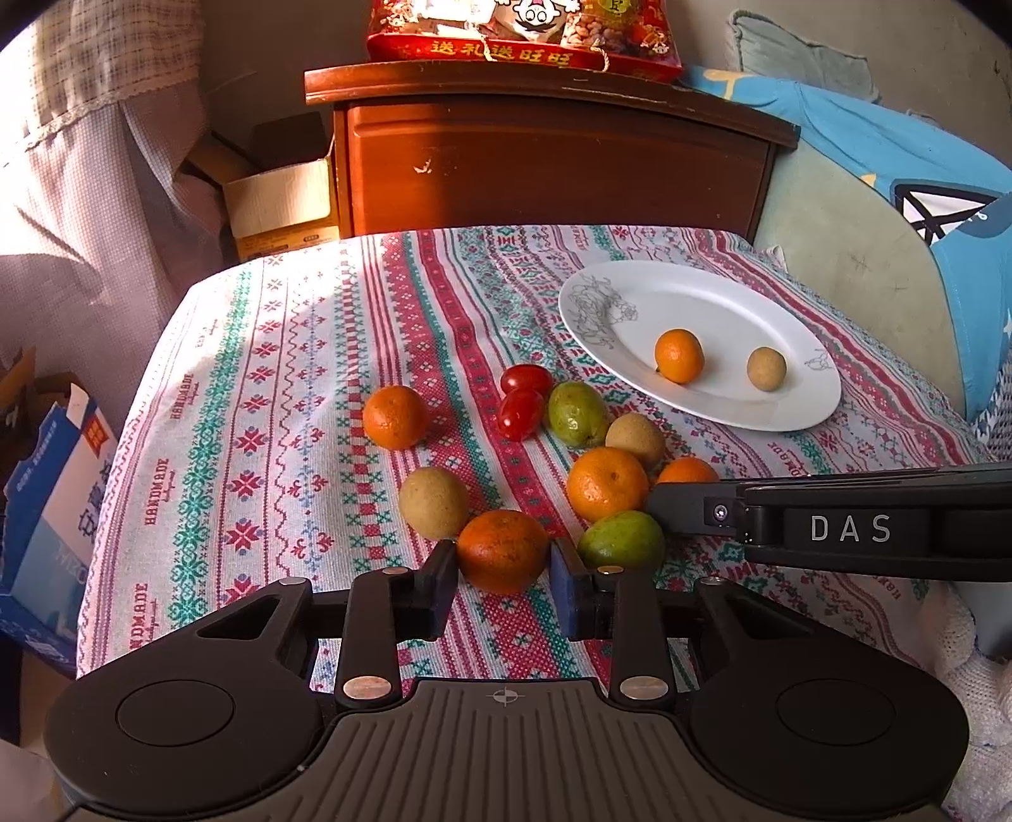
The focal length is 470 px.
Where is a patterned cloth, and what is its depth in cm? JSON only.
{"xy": [284, 392], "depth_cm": 23.8}
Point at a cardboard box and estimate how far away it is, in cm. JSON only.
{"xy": [277, 196], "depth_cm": 42.6}
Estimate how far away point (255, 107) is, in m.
0.538
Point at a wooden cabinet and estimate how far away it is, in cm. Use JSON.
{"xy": [543, 158], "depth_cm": 36.5}
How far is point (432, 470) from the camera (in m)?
0.176
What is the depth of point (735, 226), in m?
0.458
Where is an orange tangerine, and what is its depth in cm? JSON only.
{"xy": [502, 552], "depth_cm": 13.8}
